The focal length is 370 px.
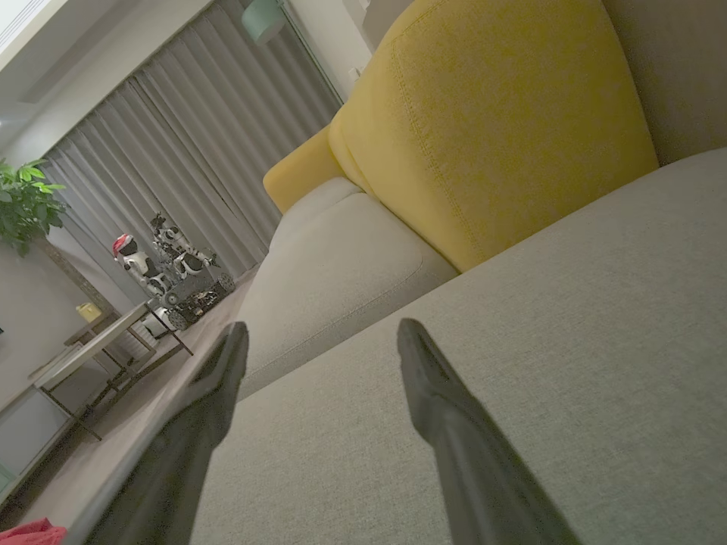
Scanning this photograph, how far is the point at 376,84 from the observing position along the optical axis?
601 mm

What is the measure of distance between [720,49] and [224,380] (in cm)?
62.0

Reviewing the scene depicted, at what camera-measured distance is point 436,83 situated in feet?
1.70

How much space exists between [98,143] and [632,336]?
172.09 inches

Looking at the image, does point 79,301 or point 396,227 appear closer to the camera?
point 396,227

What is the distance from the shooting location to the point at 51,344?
2.62 meters

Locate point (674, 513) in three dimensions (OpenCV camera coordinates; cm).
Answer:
(14.0, 10.8, 16.9)

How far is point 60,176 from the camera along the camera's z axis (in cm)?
344.9

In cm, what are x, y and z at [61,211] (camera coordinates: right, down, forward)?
(-254.8, -53.0, 290.3)

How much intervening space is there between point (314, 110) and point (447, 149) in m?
3.32

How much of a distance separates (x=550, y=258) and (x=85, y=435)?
2.93 m

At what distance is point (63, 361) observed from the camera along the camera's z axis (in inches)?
82.97

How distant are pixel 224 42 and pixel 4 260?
2.62 meters

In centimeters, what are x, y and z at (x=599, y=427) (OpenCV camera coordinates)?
(13.3, 8.8, 21.8)

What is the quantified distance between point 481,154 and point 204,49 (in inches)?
144.59

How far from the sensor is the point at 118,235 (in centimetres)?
365.0

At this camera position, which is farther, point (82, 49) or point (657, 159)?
point (82, 49)

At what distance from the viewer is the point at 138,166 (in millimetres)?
3501

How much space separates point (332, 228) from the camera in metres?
1.20

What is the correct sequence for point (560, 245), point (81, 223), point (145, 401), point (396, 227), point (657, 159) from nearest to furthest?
point (560, 245) < point (657, 159) < point (396, 227) < point (145, 401) < point (81, 223)

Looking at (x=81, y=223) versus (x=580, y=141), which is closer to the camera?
(x=580, y=141)

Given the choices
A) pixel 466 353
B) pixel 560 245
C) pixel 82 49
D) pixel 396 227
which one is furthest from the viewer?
pixel 82 49

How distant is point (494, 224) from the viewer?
0.59 m
